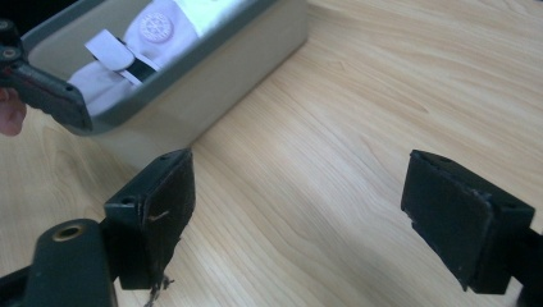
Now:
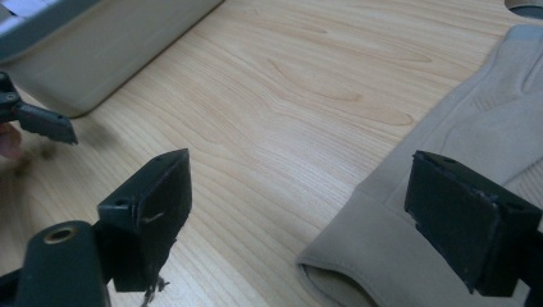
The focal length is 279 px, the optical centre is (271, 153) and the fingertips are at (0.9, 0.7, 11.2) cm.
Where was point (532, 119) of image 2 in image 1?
out of view
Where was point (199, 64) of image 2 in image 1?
[281, 127]
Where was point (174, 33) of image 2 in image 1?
[252, 83]
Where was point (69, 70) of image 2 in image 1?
[155, 135]
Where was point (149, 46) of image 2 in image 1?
[228, 99]
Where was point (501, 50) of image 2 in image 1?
out of view
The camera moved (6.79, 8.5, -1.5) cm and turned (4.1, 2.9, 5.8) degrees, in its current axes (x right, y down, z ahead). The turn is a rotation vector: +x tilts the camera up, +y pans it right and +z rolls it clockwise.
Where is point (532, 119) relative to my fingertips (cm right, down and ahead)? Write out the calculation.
In image 1: out of view, so can't triangulate
Estimated depth ≈ 15.5 cm
Right of the camera = (x - centre x) × depth / focal length = (532 - 271) × 15.5 / 279 = 14.5 cm
Down from the camera = (y - centre y) × depth / focal length = (119 - 153) × 15.5 / 279 = -1.9 cm
Offset = (right, down, depth) - fingertips = (14.5, -1.9, 15.5) - (0.9, 0.7, 11.2) = (13.6, -2.6, 4.3) cm
Would the fingertips close on that exact spot? no
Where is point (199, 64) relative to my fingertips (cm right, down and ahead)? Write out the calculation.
In image 1: (281, 127)
Lens distortion: small
Corrected for the turn = (281, 127) rotated by (-4.1, -2.9, -5.8) degrees = (265, 147)
Shift in y = 147 - 64 = 83 px
Pixels from centre = 147 - 153 = -6 px
Depth = (focal length × move down - pixels from centre × move ahead) / shift = (279 × 8.5 - (-6) × (-1.5)) / 83 = (2371.5 - 9) / 83 = 2362.5 / 83 = 28.5 cm
Right of the camera = (x - centre x) × depth / focal length = (199 - 271) × 28.5 / 279 = -7.4 cm
Down from the camera = (y - centre y) × depth / focal length = (64 - 153) × 28.5 / 279 = -9.1 cm
Offset = (right, down, depth) - fingertips = (-7.4, -9.1, 28.5) - (0.9, 0.7, 11.2) = (-8.3, -9.8, 17.3) cm
Would the fingertips close on that exact spot? no
